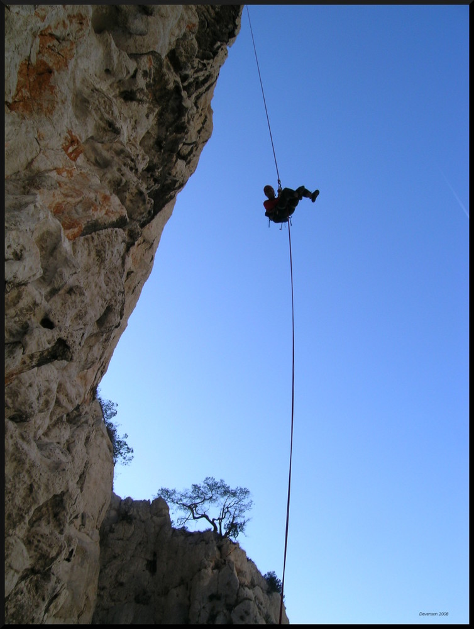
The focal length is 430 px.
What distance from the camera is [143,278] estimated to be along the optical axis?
13.7 m

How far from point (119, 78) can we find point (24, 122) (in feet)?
9.62

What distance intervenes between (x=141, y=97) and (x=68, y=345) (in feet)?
19.7

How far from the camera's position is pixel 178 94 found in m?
10.9

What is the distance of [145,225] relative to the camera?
1185cm

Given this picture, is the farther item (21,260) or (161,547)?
(161,547)

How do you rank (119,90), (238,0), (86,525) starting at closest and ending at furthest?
(238,0) → (119,90) → (86,525)

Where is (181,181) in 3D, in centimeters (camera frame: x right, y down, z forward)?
(-164, -391, 1256)

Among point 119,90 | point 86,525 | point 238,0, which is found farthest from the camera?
point 86,525

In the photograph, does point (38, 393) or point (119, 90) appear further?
point (119, 90)

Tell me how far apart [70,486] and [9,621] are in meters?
2.24

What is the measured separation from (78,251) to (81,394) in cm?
326

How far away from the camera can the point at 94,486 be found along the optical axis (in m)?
14.8

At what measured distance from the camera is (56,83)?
7516mm

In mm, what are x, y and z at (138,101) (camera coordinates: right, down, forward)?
(-2283, -4937, 9914)

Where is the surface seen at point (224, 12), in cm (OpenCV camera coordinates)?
(-35, -866, 1228)

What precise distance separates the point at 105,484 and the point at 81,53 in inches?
526

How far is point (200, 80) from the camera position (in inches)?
476

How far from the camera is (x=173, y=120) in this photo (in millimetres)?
11102

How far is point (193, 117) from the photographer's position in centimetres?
1194

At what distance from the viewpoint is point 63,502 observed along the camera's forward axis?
7.96 m

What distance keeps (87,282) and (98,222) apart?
4.01 ft
